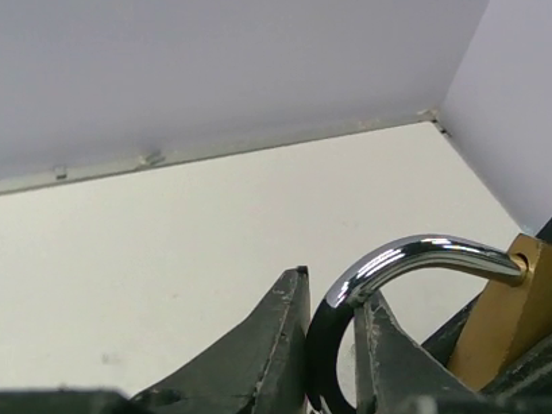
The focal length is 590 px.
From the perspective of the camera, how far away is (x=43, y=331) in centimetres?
64.0

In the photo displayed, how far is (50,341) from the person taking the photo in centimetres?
63.3

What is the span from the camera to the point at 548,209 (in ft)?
2.869

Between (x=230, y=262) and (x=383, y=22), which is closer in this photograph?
(x=230, y=262)

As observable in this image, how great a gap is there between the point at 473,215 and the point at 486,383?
760mm

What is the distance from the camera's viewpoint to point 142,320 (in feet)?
2.175

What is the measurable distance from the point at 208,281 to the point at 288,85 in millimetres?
329

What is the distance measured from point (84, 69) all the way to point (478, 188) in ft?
1.898

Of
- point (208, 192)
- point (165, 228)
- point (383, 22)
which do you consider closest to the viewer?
point (165, 228)

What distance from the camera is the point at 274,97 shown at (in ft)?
2.893

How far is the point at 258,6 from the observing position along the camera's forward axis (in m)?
0.750

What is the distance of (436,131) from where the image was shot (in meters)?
0.965

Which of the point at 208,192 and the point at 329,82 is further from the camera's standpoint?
the point at 329,82

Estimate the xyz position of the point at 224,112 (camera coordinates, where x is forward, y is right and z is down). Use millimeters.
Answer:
(865, -70, -136)

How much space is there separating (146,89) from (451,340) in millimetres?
695

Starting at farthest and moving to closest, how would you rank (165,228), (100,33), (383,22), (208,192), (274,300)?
(383,22), (208,192), (165,228), (100,33), (274,300)

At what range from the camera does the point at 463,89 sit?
3.262 feet

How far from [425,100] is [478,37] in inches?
5.63

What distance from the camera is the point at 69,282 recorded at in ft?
2.237

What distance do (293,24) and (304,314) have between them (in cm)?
72.7

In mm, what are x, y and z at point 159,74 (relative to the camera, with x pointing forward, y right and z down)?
(773, -144, -168)

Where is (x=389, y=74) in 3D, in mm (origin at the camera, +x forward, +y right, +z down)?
(941, 186, -215)

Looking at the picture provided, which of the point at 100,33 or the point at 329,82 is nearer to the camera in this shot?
the point at 100,33
